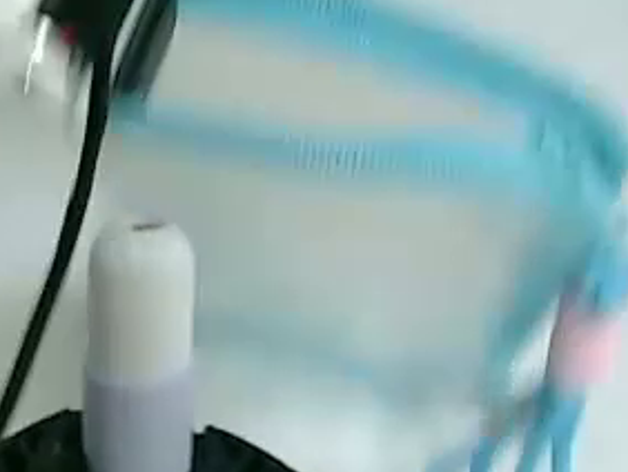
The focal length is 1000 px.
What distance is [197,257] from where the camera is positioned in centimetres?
41.9

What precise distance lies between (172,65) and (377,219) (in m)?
0.13

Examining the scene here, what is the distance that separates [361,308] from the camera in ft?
1.34

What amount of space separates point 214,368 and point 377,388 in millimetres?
63

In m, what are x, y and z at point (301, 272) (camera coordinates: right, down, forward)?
(-0.005, 0.015, 0.418)

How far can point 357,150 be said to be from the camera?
0.46 m

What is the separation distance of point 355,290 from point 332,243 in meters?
0.03

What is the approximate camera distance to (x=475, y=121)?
46.9 cm

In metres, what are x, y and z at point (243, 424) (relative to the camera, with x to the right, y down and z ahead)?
(-0.026, 0.071, 0.377)

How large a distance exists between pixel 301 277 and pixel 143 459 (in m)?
0.29

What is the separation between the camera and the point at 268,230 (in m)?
0.43

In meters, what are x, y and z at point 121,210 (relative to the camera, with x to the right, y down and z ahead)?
(-0.083, -0.012, 0.432)

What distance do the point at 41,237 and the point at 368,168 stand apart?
5.76 inches

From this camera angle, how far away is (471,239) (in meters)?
0.43

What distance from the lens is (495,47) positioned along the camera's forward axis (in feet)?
1.63

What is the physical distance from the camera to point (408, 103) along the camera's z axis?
0.47 m

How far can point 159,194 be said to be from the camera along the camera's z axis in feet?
1.43

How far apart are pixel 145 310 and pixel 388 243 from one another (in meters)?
0.31
